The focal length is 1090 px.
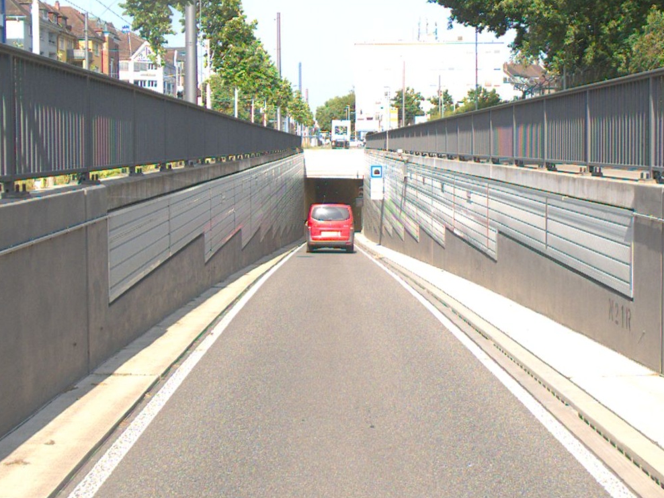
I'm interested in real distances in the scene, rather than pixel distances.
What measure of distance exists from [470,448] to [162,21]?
59.9 ft

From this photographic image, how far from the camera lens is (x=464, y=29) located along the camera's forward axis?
2131 inches

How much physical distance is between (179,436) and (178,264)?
24.8 feet

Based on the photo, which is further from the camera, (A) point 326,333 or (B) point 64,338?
(A) point 326,333

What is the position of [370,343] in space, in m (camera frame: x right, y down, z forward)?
(0.42, 0.98, 11.88)

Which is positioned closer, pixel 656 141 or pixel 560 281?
pixel 656 141

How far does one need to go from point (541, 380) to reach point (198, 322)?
5.17 meters

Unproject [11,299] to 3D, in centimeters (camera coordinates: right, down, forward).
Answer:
(-199, 30, 678)

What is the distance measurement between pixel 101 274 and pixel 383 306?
7294mm

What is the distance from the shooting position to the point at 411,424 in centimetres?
749

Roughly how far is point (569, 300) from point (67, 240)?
669 centimetres

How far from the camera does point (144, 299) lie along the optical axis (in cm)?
1183

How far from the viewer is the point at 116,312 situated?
401 inches

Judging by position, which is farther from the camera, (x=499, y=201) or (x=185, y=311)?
(x=499, y=201)

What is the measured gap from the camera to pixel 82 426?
23.2 feet

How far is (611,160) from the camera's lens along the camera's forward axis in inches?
465

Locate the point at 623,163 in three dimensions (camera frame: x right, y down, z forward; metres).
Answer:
(3.07, -0.86, 11.34)

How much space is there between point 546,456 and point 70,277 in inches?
152

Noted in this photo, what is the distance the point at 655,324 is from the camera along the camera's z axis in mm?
9559

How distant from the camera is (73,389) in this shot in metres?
8.44

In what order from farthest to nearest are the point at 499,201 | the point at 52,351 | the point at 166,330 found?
the point at 499,201, the point at 166,330, the point at 52,351

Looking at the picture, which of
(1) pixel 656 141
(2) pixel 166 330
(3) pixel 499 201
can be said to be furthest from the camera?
(3) pixel 499 201

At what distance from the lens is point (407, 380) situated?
936 centimetres
